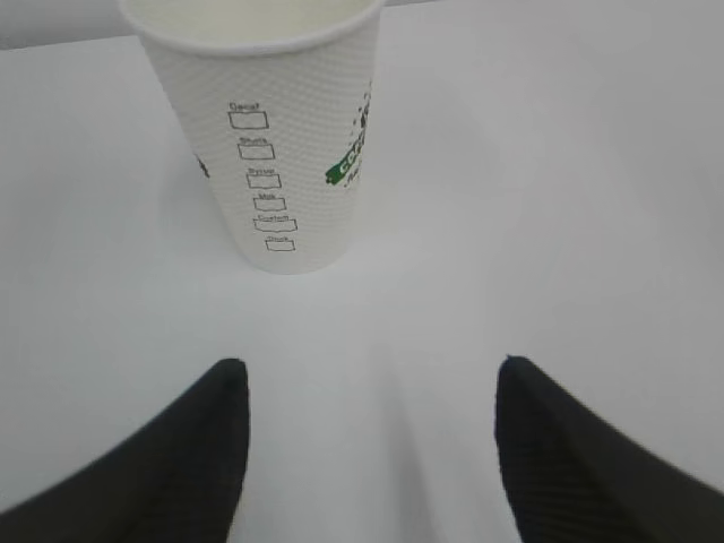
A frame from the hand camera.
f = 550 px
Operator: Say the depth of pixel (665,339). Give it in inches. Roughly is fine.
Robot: approximately 9 in
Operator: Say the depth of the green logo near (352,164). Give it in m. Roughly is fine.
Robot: approximately 0.22 m
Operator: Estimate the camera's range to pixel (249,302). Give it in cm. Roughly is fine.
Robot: approximately 24 cm
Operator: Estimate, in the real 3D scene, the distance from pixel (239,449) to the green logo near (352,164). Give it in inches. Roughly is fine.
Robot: approximately 5 in
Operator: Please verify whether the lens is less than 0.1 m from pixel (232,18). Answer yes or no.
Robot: no
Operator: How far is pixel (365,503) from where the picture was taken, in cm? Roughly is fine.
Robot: approximately 19 cm
